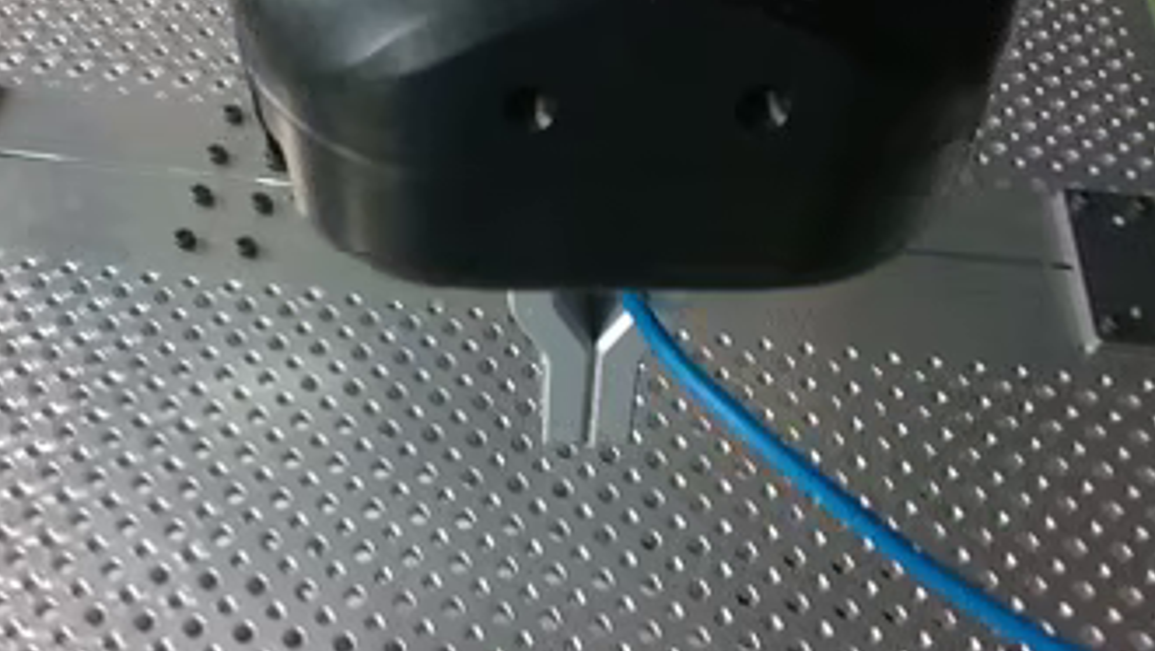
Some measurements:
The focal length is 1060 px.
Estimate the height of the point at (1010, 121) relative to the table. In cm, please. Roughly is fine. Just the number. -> 0
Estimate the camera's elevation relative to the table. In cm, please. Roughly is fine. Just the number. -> 41
